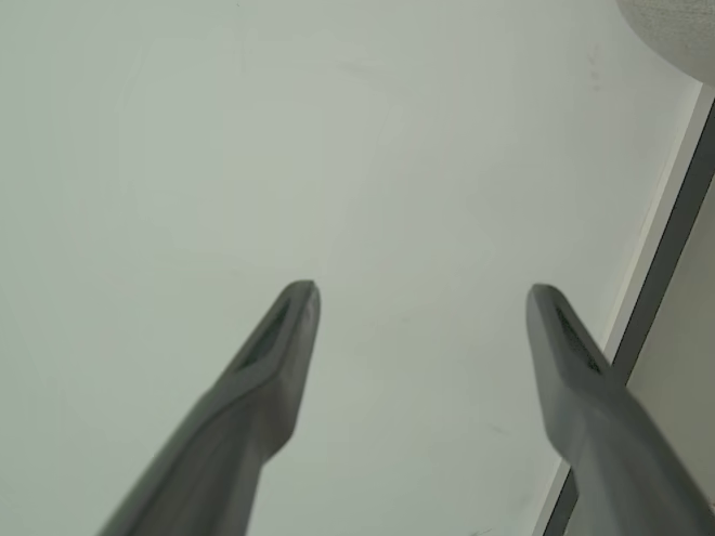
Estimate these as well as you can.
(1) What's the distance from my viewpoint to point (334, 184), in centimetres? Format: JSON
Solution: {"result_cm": 66.2}
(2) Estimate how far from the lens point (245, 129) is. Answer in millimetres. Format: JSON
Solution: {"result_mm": 631}
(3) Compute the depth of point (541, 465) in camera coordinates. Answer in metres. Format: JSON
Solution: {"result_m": 0.899}
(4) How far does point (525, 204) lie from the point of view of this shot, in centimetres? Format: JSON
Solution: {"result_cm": 67.1}
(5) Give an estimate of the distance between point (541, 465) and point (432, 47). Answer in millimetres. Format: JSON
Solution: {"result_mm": 717}
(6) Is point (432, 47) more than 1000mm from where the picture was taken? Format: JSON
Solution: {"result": false}
